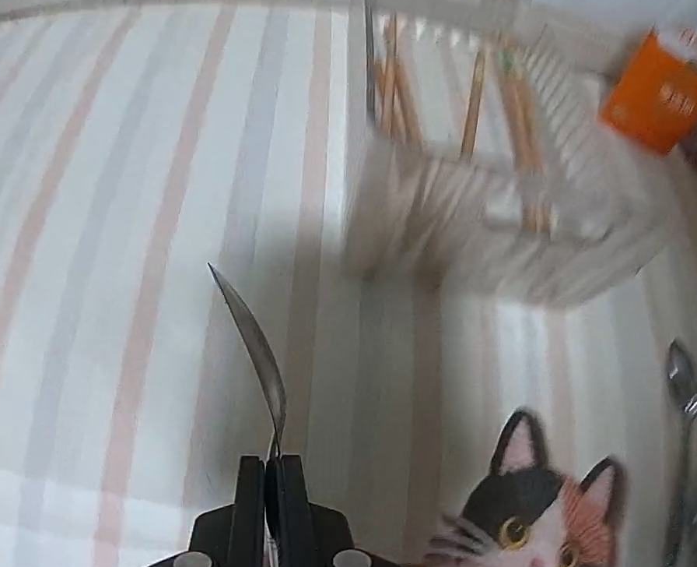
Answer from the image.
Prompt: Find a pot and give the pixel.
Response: I don't see the pot anywhere in the frame.

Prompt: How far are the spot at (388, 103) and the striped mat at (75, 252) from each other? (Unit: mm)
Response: 222 mm.

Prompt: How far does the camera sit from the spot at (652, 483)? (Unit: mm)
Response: 240 mm.

